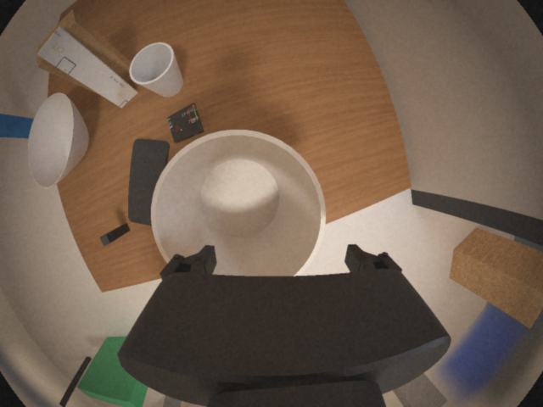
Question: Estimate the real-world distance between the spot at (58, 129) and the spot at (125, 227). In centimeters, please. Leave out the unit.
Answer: 27

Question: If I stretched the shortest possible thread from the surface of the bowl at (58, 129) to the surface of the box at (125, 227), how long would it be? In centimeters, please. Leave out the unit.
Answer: 12

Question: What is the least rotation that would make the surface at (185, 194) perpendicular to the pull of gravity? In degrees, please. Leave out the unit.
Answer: 84

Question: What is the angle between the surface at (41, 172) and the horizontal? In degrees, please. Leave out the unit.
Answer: 68

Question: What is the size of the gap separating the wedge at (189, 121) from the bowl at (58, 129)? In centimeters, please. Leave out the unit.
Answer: 16

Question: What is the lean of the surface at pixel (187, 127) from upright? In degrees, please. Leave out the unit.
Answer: 75

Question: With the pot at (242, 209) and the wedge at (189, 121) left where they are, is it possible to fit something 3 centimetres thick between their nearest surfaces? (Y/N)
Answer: Y

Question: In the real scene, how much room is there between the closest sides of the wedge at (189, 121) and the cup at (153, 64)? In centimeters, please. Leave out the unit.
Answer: 3

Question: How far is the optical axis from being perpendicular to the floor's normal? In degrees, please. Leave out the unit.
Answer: 77

